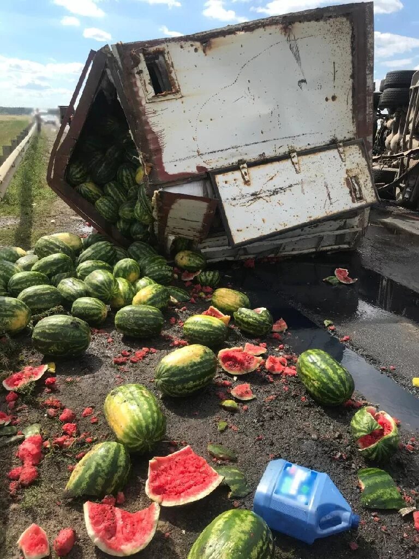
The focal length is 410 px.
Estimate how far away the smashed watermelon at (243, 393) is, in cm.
338.3
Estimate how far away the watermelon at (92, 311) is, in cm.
421.5
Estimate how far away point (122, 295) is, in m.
4.590
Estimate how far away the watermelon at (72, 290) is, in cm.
446.9
